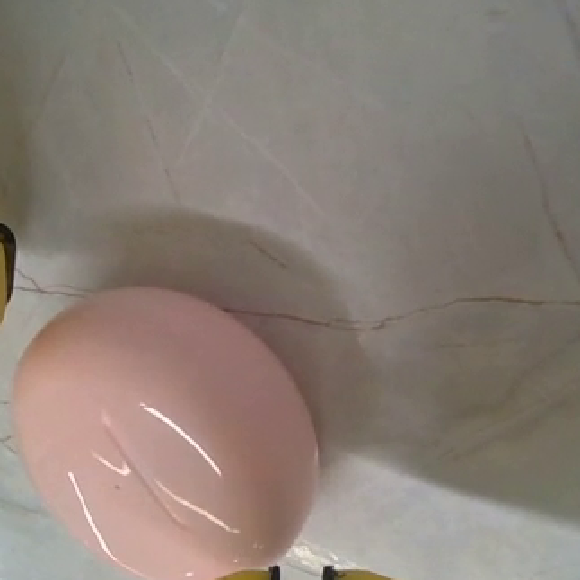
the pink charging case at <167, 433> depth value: 9cm.
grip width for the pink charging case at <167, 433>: 5cm.
